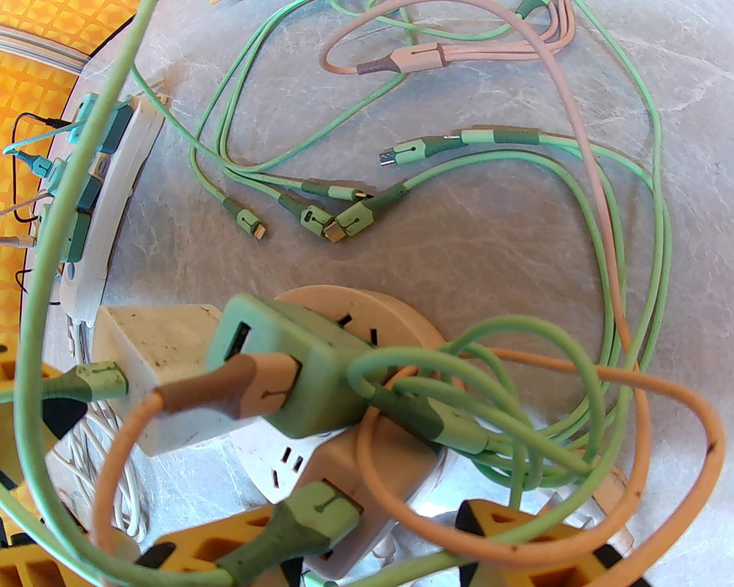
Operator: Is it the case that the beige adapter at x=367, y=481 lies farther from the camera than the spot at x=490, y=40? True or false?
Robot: false
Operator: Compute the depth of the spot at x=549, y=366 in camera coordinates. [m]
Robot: 0.131
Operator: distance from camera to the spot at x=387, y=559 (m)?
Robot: 0.149
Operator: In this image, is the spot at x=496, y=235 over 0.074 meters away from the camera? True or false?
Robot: true
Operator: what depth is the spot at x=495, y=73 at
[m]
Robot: 0.143
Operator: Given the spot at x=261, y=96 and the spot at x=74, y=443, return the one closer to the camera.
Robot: spot at x=261, y=96
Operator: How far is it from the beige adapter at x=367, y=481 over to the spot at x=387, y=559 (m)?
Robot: 0.105
